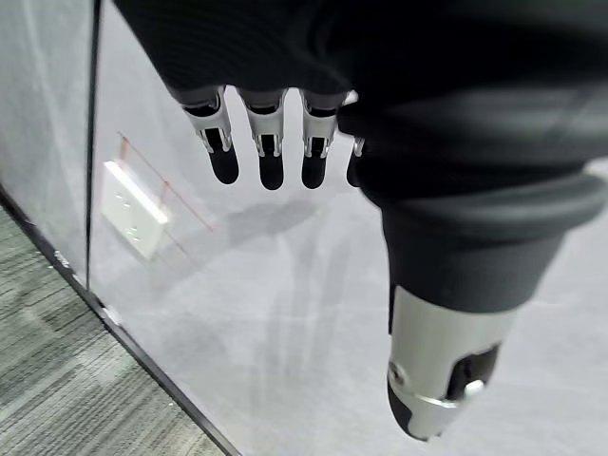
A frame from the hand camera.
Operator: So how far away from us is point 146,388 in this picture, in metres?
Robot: About 0.528 m
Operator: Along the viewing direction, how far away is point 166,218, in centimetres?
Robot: About 28.4 cm
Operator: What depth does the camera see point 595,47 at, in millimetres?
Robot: About 29 mm
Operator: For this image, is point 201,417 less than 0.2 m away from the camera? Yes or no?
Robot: No
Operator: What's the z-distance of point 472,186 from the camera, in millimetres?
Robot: About 40 mm
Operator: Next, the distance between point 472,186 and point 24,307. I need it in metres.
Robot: About 0.686 m
